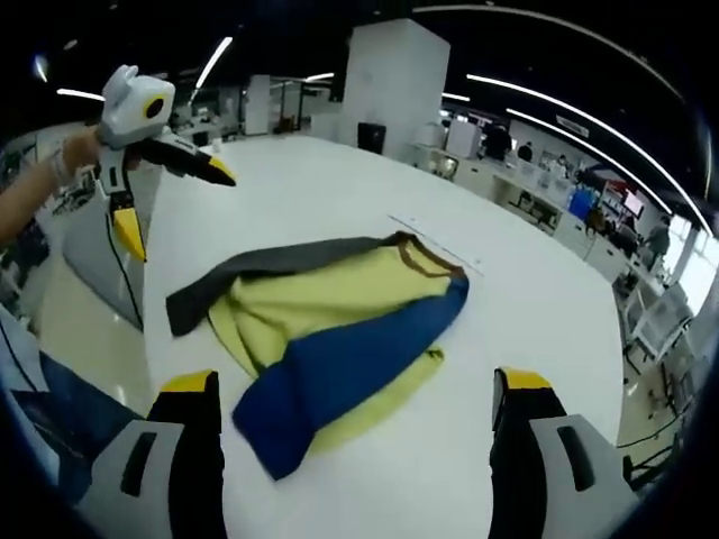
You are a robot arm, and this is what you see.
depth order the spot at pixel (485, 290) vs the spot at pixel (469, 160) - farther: The spot at pixel (469, 160)
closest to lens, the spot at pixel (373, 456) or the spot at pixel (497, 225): The spot at pixel (373, 456)
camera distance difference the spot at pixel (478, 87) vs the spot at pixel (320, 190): 321.0 centimeters
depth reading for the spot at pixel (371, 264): 40.5 centimeters
